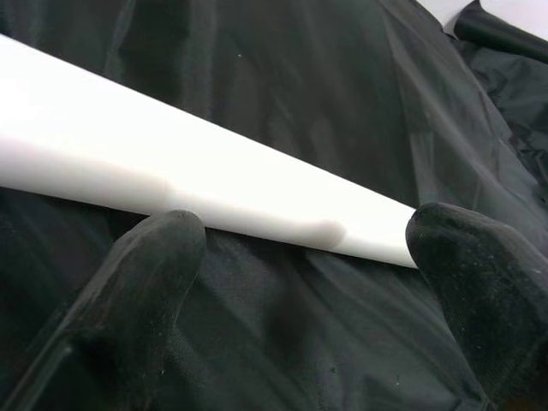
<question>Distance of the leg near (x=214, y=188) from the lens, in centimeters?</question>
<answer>Somewhere near 12cm.</answer>
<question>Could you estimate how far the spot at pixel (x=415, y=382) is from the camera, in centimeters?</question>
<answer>Somewhere near 17cm.</answer>
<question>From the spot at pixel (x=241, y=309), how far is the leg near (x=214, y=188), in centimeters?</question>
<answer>Somewhere around 5cm.</answer>
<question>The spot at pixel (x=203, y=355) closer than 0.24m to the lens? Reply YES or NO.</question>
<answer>YES</answer>
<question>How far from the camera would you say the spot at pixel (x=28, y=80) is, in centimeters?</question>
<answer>That's 9cm.</answer>
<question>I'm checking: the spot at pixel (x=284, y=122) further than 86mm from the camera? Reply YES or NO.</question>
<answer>YES</answer>
